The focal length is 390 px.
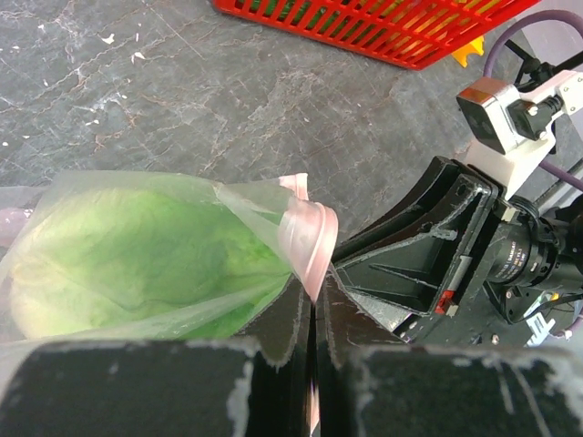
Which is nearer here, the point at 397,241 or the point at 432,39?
the point at 397,241

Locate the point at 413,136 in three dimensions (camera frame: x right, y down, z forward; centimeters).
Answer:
(14.3, -9.7, 45.2)

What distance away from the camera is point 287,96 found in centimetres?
39.4

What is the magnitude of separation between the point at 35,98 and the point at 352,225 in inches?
11.04

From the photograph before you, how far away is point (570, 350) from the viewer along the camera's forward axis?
47.3cm

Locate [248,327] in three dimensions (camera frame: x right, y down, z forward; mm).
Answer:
(-9, 24, 88)

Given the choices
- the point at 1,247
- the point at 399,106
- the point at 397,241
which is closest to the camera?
the point at 397,241

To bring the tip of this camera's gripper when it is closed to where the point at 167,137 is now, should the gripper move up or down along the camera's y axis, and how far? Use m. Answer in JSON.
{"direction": "up", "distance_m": 0.086}

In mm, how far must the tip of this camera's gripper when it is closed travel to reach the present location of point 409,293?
152

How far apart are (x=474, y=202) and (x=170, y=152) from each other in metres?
0.24

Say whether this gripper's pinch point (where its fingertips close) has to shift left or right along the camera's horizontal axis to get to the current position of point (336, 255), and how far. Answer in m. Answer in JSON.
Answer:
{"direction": "right", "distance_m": 0.024}

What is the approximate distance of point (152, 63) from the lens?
34.6 cm

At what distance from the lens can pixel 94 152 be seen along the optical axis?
311 mm

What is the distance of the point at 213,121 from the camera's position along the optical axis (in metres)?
0.36

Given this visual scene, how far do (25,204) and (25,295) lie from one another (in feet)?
0.20

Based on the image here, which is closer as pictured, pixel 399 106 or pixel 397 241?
pixel 397 241

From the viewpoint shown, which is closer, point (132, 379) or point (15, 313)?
point (132, 379)

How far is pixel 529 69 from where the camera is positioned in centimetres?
50.7

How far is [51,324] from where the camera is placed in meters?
0.27

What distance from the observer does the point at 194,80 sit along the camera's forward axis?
1.174 feet

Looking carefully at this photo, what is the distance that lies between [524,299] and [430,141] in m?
0.22

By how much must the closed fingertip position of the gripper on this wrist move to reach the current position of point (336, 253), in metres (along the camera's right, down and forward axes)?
(0.024, 0.006, 0.136)

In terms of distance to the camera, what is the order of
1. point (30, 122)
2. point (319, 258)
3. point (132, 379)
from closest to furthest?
point (132, 379) < point (319, 258) < point (30, 122)

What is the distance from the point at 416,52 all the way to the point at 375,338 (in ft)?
1.40

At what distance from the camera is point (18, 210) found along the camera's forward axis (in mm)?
283

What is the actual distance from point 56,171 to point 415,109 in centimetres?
37.5

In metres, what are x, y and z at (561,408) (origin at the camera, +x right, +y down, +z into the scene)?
(0.021, 0.015, 0.029)
